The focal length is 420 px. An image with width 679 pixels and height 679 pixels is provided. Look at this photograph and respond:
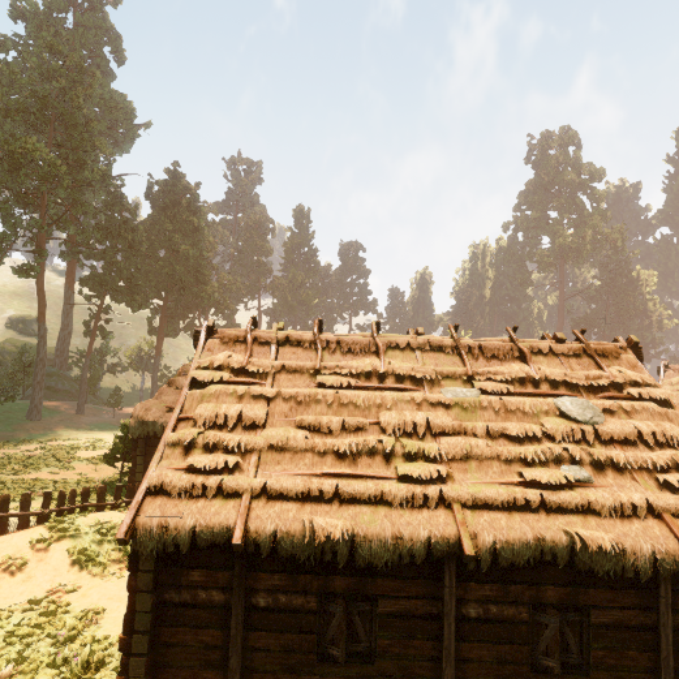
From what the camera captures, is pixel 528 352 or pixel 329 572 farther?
pixel 528 352

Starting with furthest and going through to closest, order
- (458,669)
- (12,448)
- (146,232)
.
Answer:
(146,232)
(12,448)
(458,669)

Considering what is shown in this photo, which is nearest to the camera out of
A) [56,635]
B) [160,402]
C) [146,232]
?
[56,635]

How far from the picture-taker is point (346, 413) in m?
9.86

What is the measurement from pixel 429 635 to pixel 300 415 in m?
5.09

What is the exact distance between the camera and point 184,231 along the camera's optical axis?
49715 mm

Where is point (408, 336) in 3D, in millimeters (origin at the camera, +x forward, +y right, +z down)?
(12319, 1981, -26)

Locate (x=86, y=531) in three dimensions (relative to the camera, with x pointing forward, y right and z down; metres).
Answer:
(13.08, -8.46, 6.43)

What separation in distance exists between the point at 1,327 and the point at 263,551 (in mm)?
83537

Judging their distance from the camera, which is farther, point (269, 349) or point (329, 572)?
point (269, 349)

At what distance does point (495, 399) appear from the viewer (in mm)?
10326

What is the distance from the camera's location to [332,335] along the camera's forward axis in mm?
12079

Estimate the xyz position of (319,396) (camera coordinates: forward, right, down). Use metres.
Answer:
(10.08, -0.50, 1.43)

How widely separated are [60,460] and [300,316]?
182 feet

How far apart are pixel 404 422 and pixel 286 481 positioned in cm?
318

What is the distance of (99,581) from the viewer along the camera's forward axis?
11768 millimetres

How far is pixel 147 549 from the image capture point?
7286 millimetres

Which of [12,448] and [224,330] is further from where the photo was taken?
[12,448]

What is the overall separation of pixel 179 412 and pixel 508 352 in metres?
8.96

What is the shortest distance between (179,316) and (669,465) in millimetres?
55049

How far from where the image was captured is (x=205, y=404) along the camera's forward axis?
9.72 m

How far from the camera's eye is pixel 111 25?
58.7m

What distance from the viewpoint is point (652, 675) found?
769 centimetres
